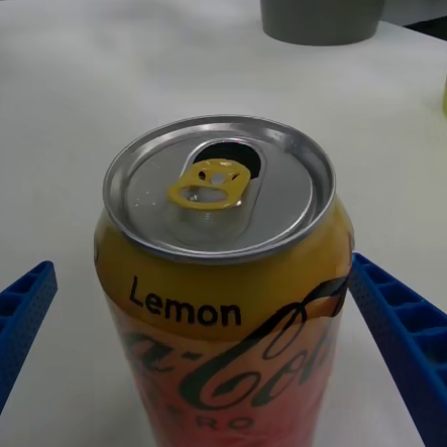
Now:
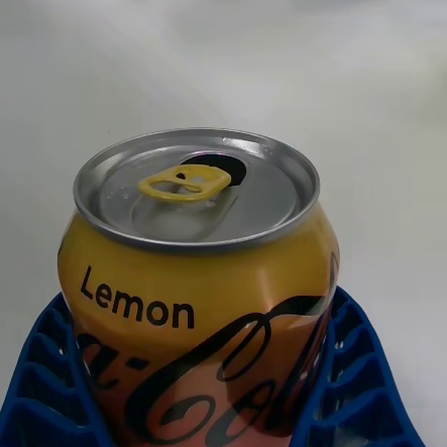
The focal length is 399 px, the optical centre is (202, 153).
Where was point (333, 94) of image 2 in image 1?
[315, 119]
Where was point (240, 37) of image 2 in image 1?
[214, 76]
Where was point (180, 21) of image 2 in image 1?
[151, 63]
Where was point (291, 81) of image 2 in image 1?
[269, 109]
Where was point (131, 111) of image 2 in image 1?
[98, 135]
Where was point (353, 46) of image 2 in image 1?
[328, 83]
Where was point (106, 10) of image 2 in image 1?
[74, 55]
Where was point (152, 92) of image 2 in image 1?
[122, 118]
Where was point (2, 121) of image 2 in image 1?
out of view
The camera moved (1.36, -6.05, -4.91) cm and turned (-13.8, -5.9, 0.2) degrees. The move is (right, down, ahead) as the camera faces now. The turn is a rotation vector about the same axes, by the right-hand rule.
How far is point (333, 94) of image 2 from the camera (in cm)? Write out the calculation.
Match in image 1: (315, 119)
Lens distortion: small
Without the rotation = (315, 119) rotated by (13.8, 5.9, -0.2) degrees = (368, 14)
Parallax in y = 14 - 94 = -80 px
Pixels from centre = 14 - 153 = -139 px
Depth = (focal length * move down - pixels from centre * move ahead) / parallax = (399 * (-6.05) - (-139) * (-4.91)) / (-80) = (-2413.95 - 682.49) / (-80) = -3096.44 / (-80) = 38.7 cm
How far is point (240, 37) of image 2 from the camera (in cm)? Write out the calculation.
Match in image 1: (214, 76)
Lens distortion: small
Without the rotation = (214, 76) rotated by (13.8, 5.9, -0.2) degrees = (258, -32)
Parallax in y = -32 - 37 = -69 px
Pixels from centre = -32 - 153 = -185 px
Depth = (focal length * move down - pixels from centre * move ahead) / parallax = (399 * (-6.05) - (-185) * (-4.91)) / (-69) = (-2413.95 - 908.35) / (-69) = -3322.3 / (-69) = 48.1 cm
